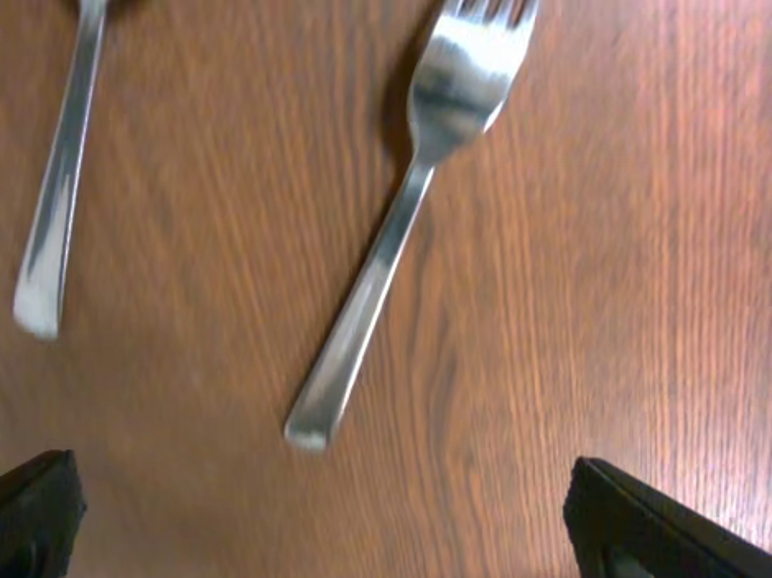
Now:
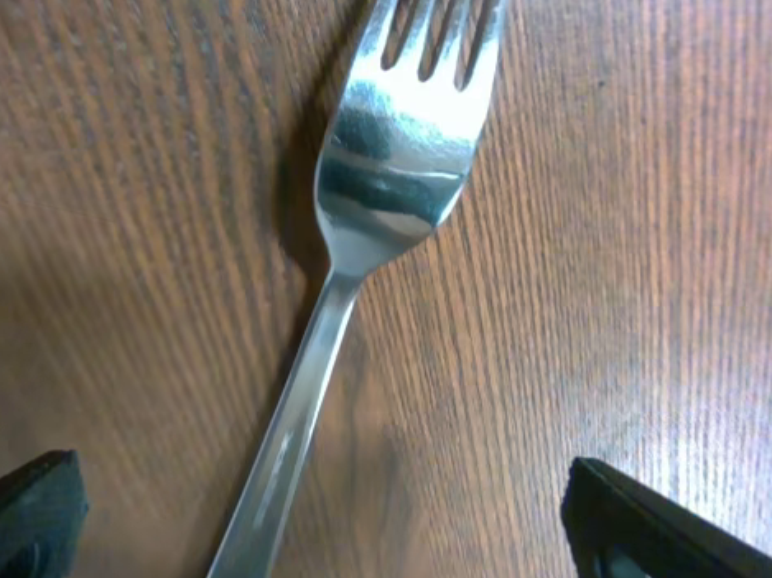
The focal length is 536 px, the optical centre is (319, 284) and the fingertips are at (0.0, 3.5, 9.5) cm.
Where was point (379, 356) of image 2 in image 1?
[443, 232]
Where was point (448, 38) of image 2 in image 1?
out of view
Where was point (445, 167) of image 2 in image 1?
[495, 86]
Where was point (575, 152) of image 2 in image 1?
[595, 87]
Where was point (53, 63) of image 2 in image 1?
[251, 11]
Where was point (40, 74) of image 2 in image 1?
[242, 17]
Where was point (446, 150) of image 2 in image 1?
[497, 71]
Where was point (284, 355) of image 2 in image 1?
[374, 225]
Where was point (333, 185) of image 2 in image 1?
[421, 92]
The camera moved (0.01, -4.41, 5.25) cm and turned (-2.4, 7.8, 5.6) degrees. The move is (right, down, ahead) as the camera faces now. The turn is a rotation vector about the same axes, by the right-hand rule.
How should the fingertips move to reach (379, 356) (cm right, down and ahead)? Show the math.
Match in image 1: (443, 232)
Lens distortion: small
Corrected for the turn = (443, 232) rotated by (2.4, -7.8, -5.6) degrees = (362, 202)
Shift in y = 202 - 356 = -154 px
Pixels from centre = 202 - 284 = -82 px
Depth = (focal length * move down - pixels from centre * move ahead) / shift = (536 * (-4.41) - (-82) * 5.25) / (-154) = (-2363.76 - (-430.5)) / (-154) = -1933.26 / (-154) = 12.6 cm
Right of the camera = (x - centre x) * depth / focal length = (379 - 319) * 12.6 / 536 = 1.4 cm
Down from the camera = (y - centre y) * depth / focal length = (356 - 284) * 12.6 / 536 = 1.7 cm
From the fingertips = (right, down, depth) - fingertips = (1.4, 1.7, 12.6) - (0.0, 3.5, 9.5) = (1.4, -1.8, 3.1) cm
Would the fingertips close on that exact spot? no
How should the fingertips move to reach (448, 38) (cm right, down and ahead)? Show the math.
Match in image 1: out of view, so can't triangulate
Estimated depth: about 9.1 cm
Right of the camera = (x - centre x) * depth / focal length = (448 - 319) * 9.1 / 536 = 2.2 cm
Down from the camera = (y - centre y) * depth / focal length = (38 - 284) * 9.1 / 536 = -4.2 cm
From the fingertips = (right, down, depth) - fingertips = (2.2, -4.2, 9.1) - (0.0, 3.5, 9.5) = (2.2, -7.7, -0.4) cm
Would the fingertips close on that exact spot? no
